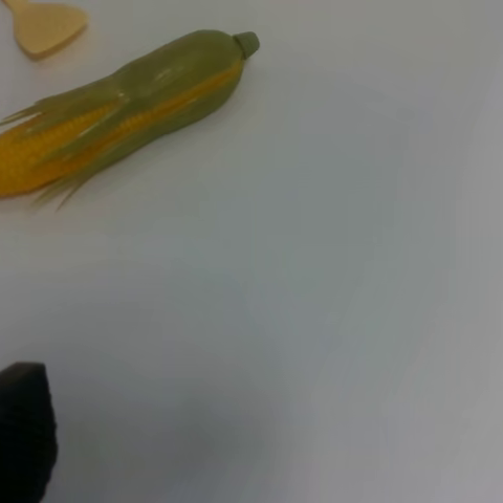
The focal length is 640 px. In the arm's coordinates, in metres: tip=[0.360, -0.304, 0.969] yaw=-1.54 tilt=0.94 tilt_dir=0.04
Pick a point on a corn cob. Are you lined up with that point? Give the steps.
Corn cob: at (107, 110)
Spot straight below the gripper: below the image
Gap right in the image ≈ -0.117 m
Gap up in the image ≈ 0.245 m
Image right, in the arm's axes = (cos(yaw), sin(yaw)) = (cos(-1.54), sin(-1.54)) = (0.031, -1.000)
Image up, in the arm's axes = (-sin(yaw), cos(yaw)) = (1.000, 0.031)
Move = gap right × image right + gap up × image up = -0.117 × (0.031, -1.000) + 0.245 × (1.000, 0.031) = (0.241, 0.125) m
Goal = tip + move = (0.360, -0.304) + (0.241, 0.125) = (0.601, -0.179) m
Length of the move = √(0.241² + 0.125²) = 0.271 m
Lined up (within 0.02 m)? 0.271 ≥ 0.02, so no
